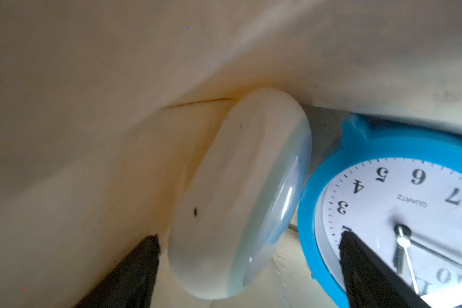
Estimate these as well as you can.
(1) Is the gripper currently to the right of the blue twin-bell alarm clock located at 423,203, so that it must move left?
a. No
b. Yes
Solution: a
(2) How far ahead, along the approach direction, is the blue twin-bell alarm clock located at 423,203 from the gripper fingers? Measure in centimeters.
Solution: 1.8 centimeters
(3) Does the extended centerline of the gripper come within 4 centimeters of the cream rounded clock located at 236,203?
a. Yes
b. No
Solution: a
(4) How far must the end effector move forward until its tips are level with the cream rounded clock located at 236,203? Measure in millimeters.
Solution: 6 millimeters
